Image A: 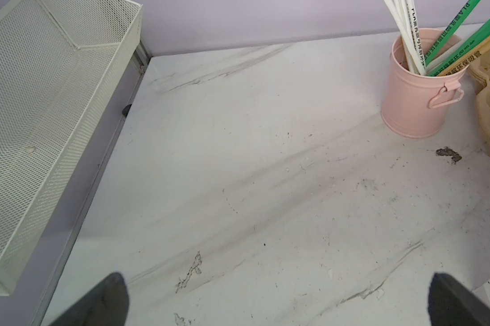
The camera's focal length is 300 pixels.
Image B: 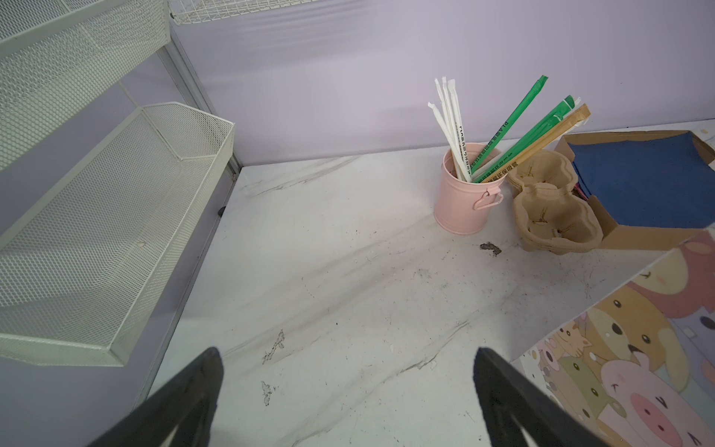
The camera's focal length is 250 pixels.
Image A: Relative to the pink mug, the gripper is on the left.
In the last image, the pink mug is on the right.
